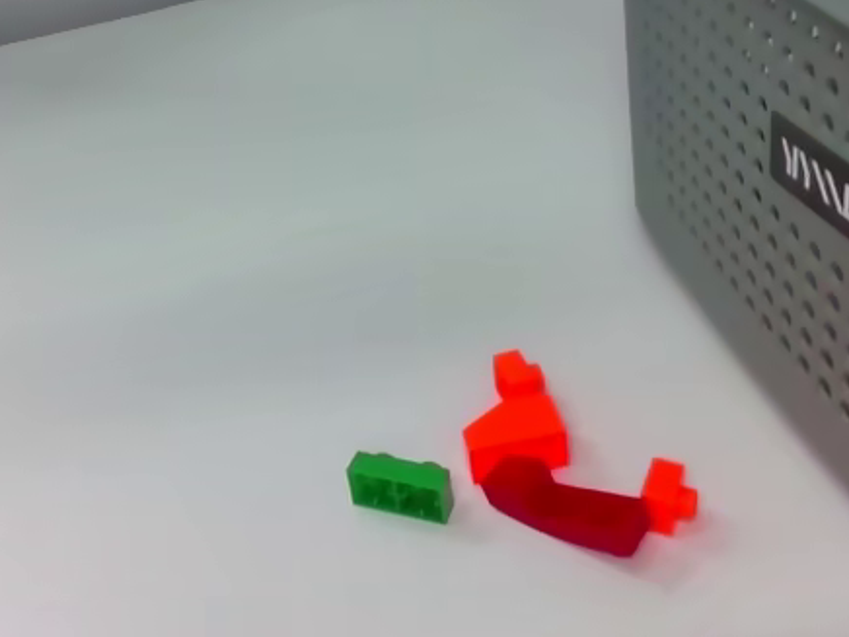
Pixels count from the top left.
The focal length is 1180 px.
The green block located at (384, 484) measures 1.8 centimeters across.
